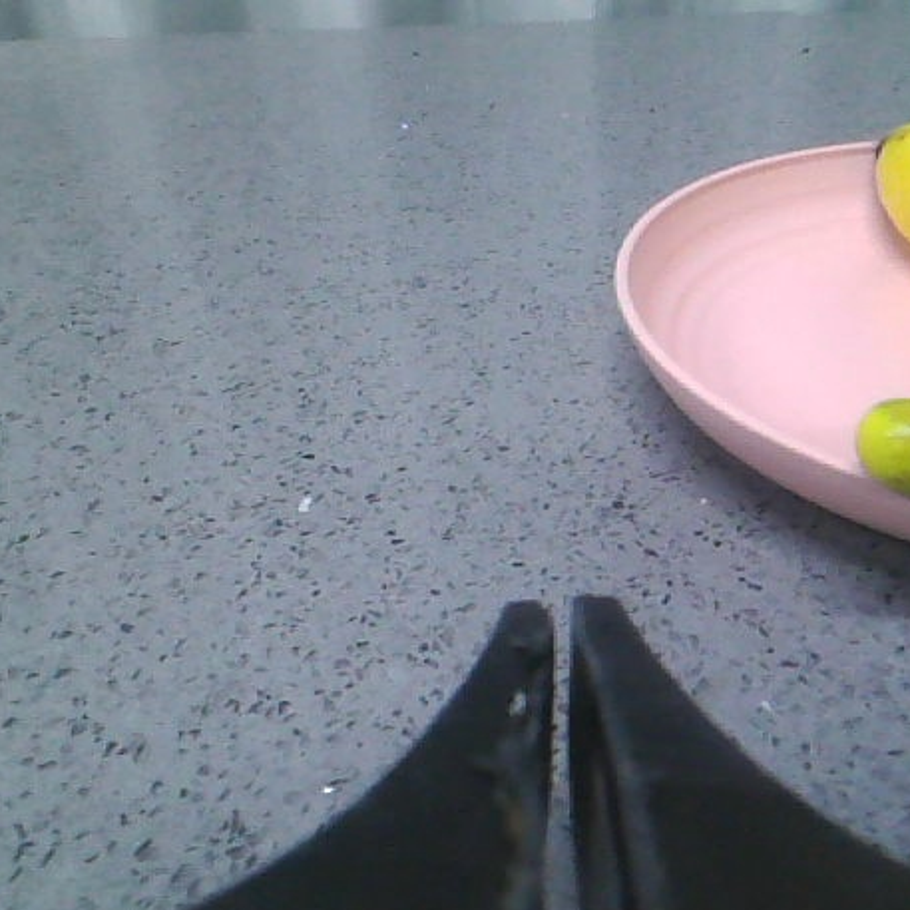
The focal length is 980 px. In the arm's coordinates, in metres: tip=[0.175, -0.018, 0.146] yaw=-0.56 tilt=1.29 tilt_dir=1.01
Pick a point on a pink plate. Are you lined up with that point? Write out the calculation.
Pink plate: pixel (781, 309)
Where the gripper would land if it went straight down: (541, 904)
Gap right in the image ≈ 0.068 m
Gap up in the image ≈ 0.174 m
Image right, in the arm's axes = (cos(yaw), sin(yaw)) = (cos(-0.56), sin(-0.56)) = (0.847, -0.531)
Image up, in the arm's axes = (-sin(yaw), cos(yaw)) = (0.531, 0.847)
Move = gap right * image right + gap up * image up = 0.068 * (0.847, -0.531) + 0.174 * (0.531, 0.847) = (0.150, 0.111) m
New position = tip + move = (0.175, -0.018) + (0.150, 0.111) = (0.325, 0.093) m
Distance to move = sqrt(0.150^2 + 0.111^2) = 0.187 m
Lined up (within 0.02 m)? 0.187 >= 0.02, so no
